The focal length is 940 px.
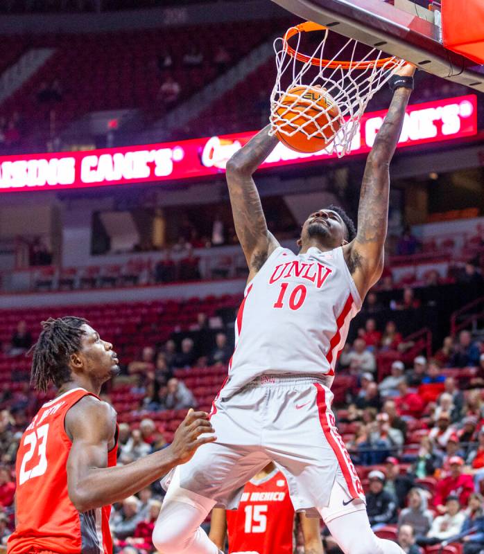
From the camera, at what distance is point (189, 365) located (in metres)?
16.6

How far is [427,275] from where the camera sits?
17203 mm

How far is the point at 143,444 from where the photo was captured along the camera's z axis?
40.4ft

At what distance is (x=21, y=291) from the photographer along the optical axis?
22000 mm

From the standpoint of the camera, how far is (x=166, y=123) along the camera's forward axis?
22094 mm

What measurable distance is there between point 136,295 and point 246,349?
17.2 metres

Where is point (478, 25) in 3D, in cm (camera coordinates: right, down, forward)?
(105, -112, 418)

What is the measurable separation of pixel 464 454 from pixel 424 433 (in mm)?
1101

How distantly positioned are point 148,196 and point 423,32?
63.1ft

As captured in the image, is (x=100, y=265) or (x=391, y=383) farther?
(x=100, y=265)

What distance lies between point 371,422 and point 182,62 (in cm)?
1443

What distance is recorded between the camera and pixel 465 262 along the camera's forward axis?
17406 millimetres

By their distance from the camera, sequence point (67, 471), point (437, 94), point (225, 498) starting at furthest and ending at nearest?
point (437, 94), point (225, 498), point (67, 471)

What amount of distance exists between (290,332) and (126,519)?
22.9 ft

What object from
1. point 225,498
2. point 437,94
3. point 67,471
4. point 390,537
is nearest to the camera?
point 67,471

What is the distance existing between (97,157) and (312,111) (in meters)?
14.8

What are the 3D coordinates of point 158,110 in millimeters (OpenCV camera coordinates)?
(-1983, -3958, 22281)

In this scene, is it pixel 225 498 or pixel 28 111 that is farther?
pixel 28 111

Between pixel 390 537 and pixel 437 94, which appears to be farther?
pixel 437 94

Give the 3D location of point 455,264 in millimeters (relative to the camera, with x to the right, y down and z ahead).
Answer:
(3939, -237, 17344)

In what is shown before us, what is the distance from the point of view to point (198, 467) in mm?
3963

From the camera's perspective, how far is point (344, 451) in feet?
12.8

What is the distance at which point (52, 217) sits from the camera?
24.0 meters
